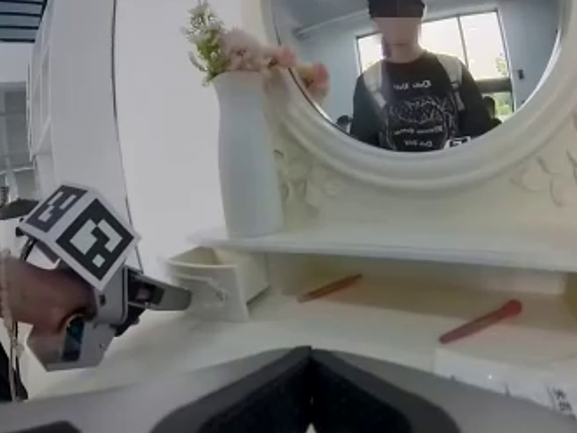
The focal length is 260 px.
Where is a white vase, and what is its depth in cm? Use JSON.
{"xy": [247, 158], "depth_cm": 35.0}
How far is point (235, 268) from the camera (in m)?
0.297
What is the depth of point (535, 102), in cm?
24.6
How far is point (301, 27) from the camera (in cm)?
38.1
